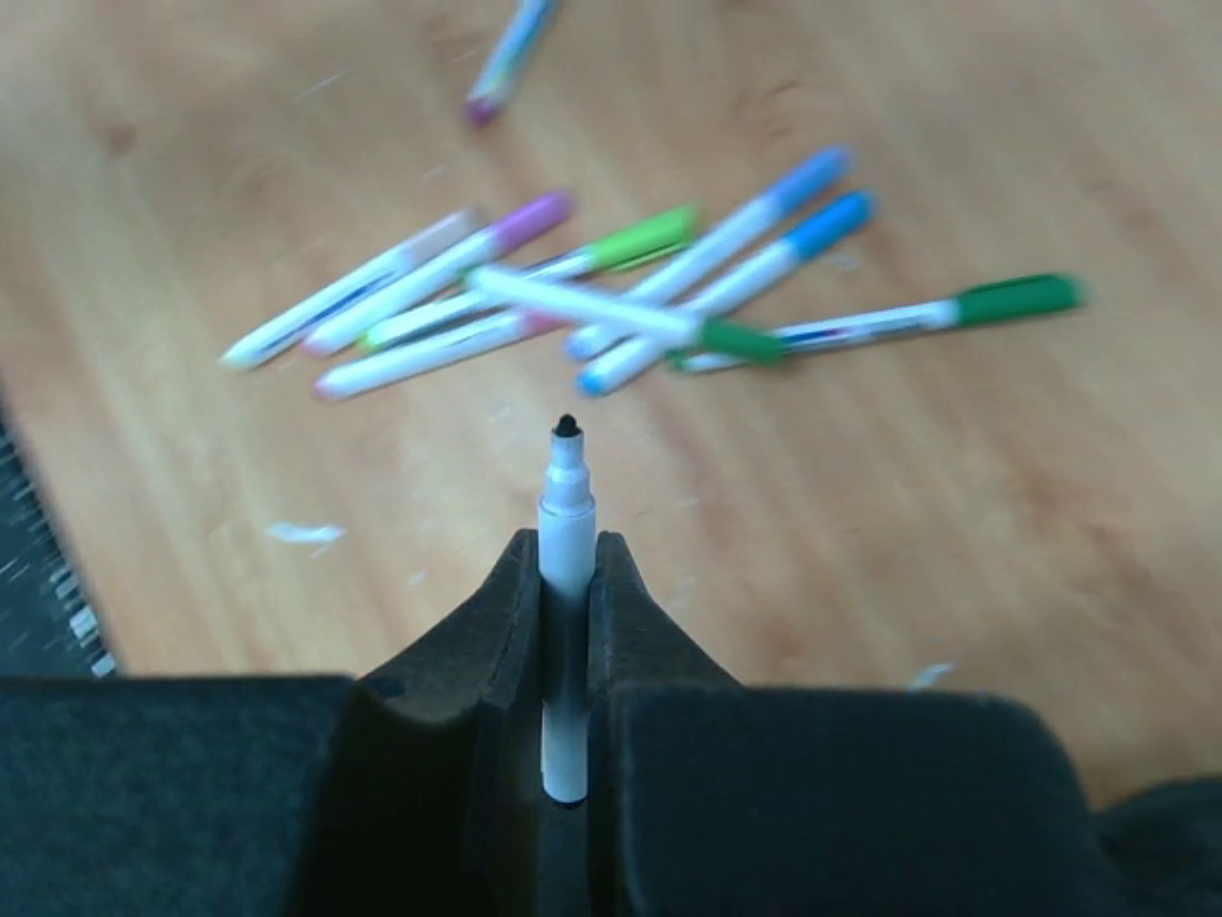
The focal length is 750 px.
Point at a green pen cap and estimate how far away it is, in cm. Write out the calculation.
Position in the image: (732, 339)
Endpoints: (701, 331), (783, 354)
Apparent size = sqrt((783 - 701)^2 + (354 - 331)^2) = 85 px
Real size: about 3.0 cm
Depth = focal length * real size / apparent size = 750 * 3.0 / 85 = 26.5 cm
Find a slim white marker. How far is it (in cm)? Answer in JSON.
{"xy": [566, 505], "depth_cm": 11.5}
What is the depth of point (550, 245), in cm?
29.9
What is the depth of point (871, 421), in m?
0.27
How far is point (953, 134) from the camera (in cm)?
26.8
